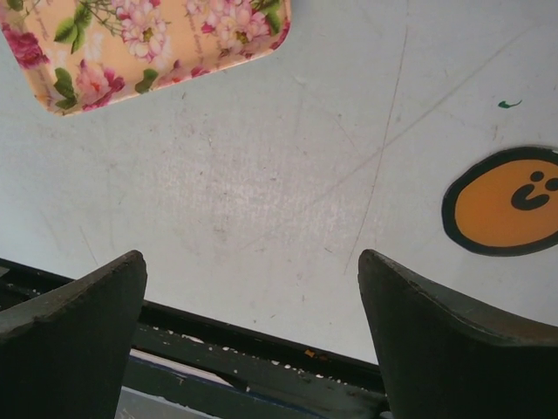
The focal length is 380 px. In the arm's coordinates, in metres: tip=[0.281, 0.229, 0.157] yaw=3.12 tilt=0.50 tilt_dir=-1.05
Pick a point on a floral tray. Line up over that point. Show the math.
Floral tray: pixel (103, 50)
Spot straight below the gripper: (306, 146)
Offset right in the picture ≈ -0.154 m
Offset up in the picture ≈ 0.067 m
Picture right, in the arm's axes = (cos(yaw), sin(yaw)) = (cos(3.12), sin(3.12)) = (-1.000, 0.022)
Picture up, in the arm's axes = (-sin(yaw), cos(yaw)) = (-0.022, -1.000)
Move = offset right · picture right + offset up · picture up = -0.154 · (-1.000, 0.022) + 0.067 · (-0.022, -1.000) = (0.153, -0.070) m
New position = tip + move = (0.281, 0.229) + (0.153, -0.070) = (0.434, 0.159) m
Distance to move = √(0.153² + (-0.070)²) = 0.168 m
Lined up before moving (within 0.02 m)? 0.168 ≥ 0.02, so no
